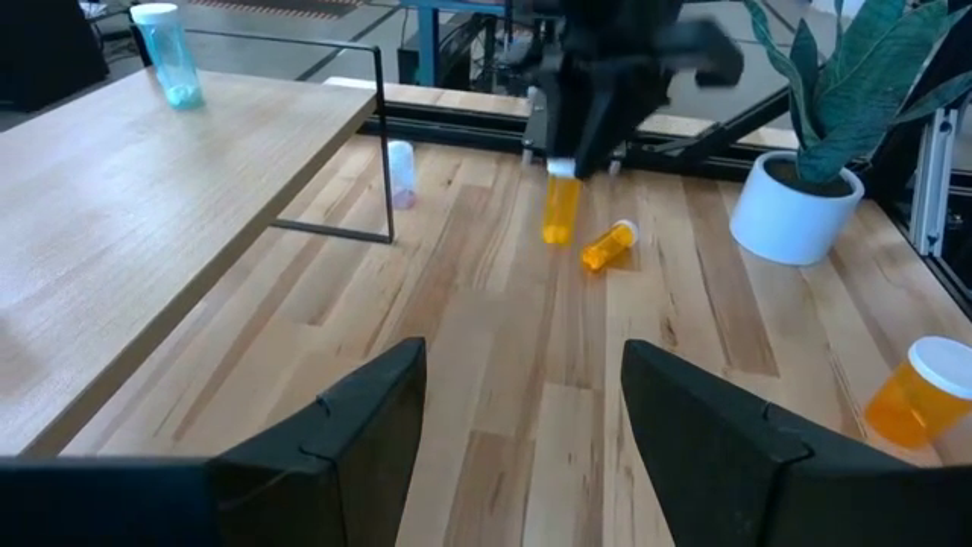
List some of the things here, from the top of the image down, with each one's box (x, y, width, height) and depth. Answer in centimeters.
- clear plastic bottle: [131, 3, 73, 106]; 30.8 cm
- clear plastic bottle: [387, 141, 29, 69]; 50.0 cm
- clear plastic bottle: [582, 220, 57, 52]; 47.5 cm

